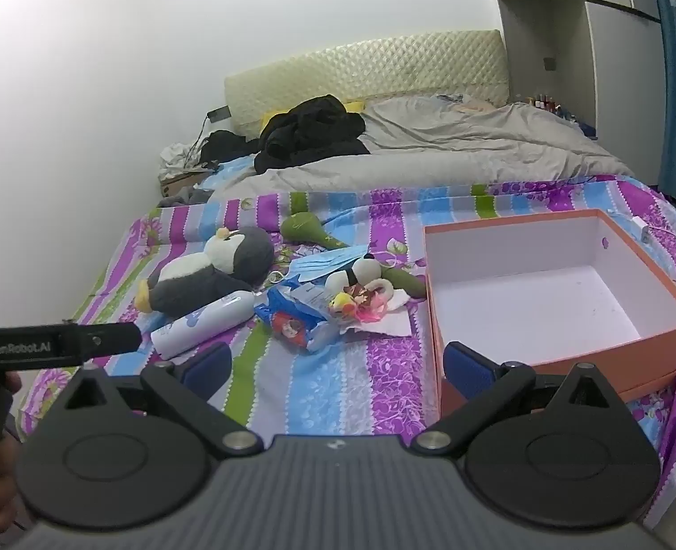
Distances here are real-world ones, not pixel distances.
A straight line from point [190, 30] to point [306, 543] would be 2.64 m long.
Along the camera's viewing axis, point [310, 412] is 0.42 m out.
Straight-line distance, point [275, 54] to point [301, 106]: 0.88 m.
